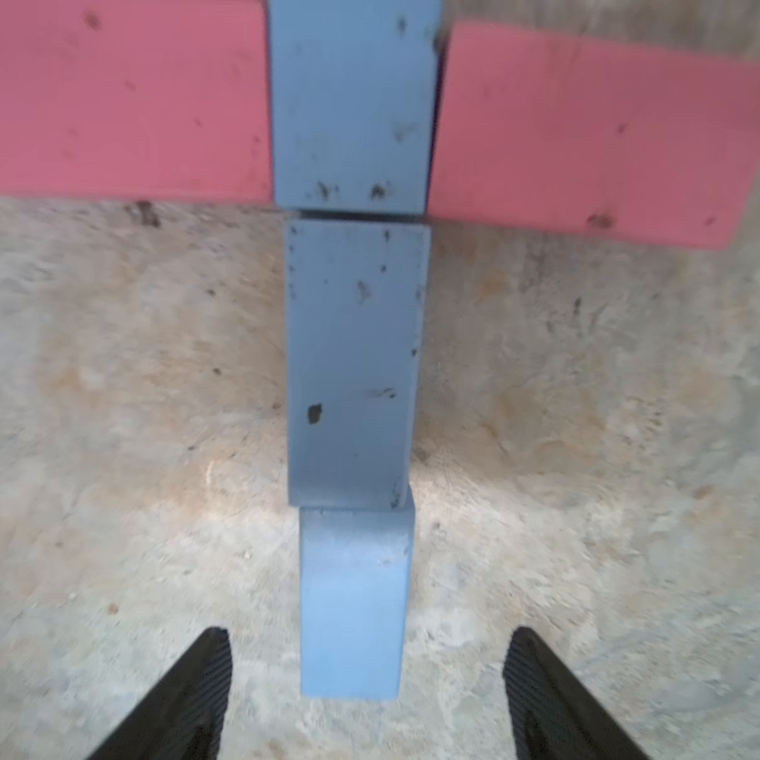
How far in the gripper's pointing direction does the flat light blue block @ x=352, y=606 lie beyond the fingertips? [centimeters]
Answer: Around 1.6 cm to go.
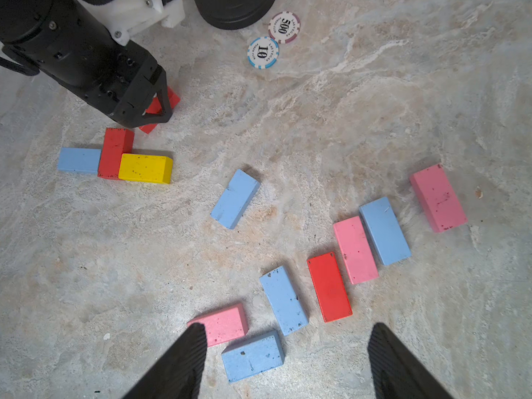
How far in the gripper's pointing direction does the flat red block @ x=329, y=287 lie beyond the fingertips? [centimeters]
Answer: Around 12.2 cm to go.
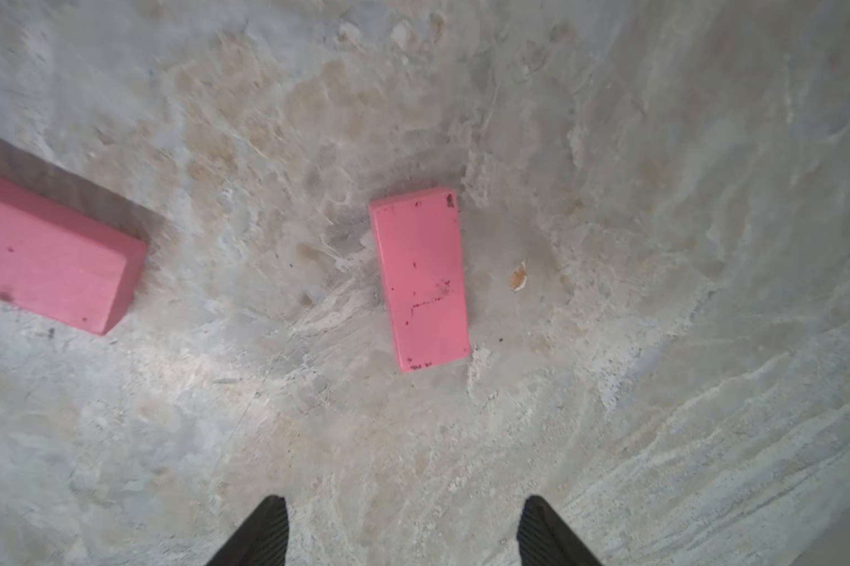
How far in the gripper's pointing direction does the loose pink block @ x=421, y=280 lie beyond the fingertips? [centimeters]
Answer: Around 5.9 cm to go.
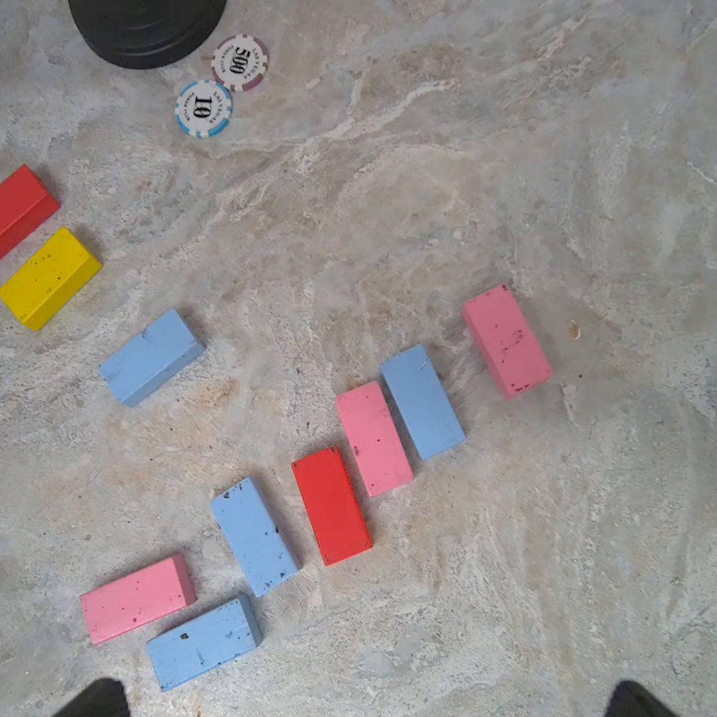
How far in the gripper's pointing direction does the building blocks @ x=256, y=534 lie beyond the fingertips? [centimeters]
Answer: Around 16.9 cm to go.
